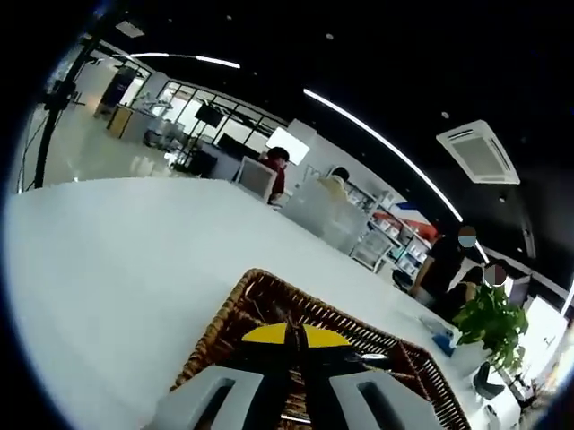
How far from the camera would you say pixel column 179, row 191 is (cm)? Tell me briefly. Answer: The estimated depth of pixel column 179, row 191 from the camera is 39.9 cm.
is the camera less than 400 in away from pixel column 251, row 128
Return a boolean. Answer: true
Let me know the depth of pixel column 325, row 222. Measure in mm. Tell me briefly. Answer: In this image, the depth of pixel column 325, row 222 is roughly 1039 mm.
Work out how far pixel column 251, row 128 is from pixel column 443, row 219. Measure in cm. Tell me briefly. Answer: Pixel column 443, row 219 lies at a distance from pixel column 251, row 128 of about 529.2 cm.
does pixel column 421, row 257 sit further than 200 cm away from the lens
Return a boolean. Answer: true
